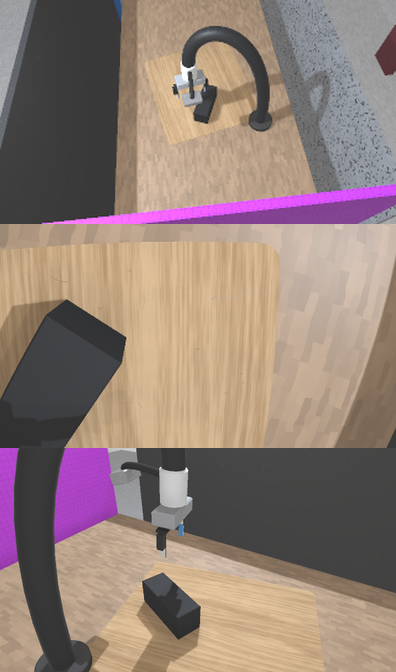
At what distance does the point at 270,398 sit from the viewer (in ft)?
0.984

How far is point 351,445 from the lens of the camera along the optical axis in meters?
0.334

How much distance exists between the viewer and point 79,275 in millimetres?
248

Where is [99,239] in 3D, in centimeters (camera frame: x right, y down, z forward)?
(-7.3, -7.3, 24.5)

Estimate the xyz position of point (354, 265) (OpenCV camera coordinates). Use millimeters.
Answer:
(138, -61, 281)

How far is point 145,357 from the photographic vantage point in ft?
0.896

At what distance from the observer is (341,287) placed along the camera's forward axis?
0.933 ft

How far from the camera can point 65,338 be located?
0.197m

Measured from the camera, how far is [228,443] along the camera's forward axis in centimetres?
30.6

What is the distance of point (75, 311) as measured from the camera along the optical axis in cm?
23.8

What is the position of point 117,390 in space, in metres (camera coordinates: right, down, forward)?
(-0.066, 0.045, 0.277)

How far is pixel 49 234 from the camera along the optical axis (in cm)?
23.7
